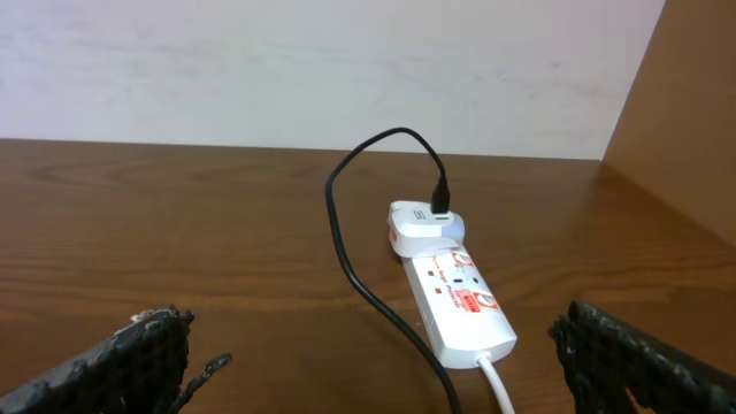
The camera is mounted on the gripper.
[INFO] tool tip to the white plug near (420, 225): 10.2 inches.
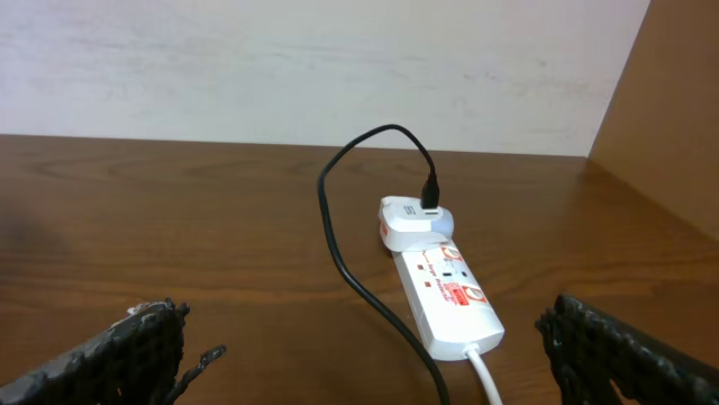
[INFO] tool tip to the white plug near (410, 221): 10.2 inches.
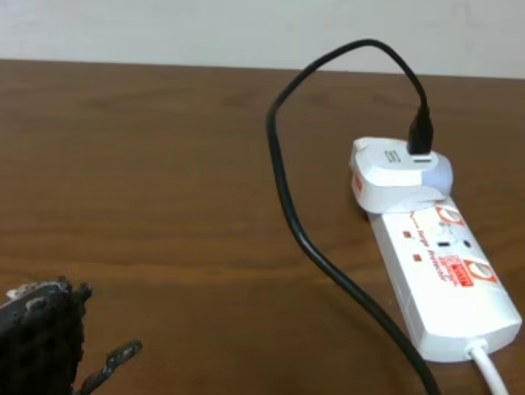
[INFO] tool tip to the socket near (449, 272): 9.2 inches.
